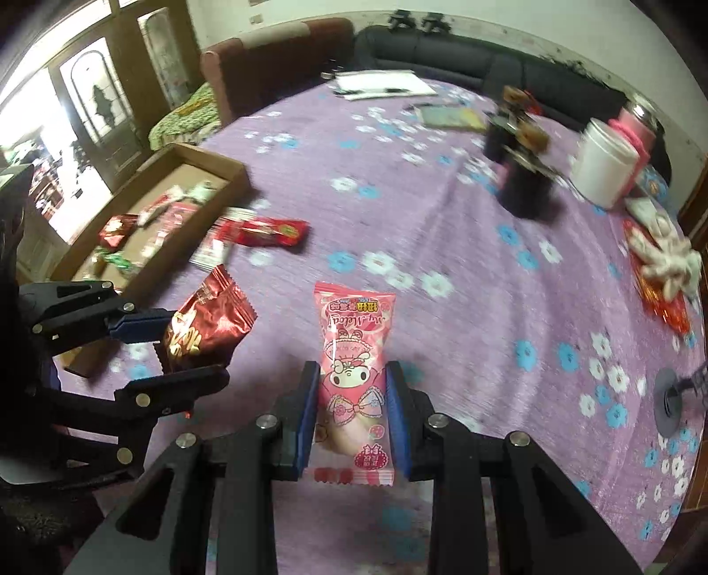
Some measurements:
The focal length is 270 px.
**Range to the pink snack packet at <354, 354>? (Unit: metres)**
0.114

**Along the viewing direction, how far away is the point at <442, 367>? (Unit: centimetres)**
17.5

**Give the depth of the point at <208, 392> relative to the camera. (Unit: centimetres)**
11.5

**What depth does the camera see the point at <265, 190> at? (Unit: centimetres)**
28.4

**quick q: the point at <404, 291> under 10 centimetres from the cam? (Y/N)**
N

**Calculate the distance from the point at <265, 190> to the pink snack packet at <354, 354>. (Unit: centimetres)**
24.6

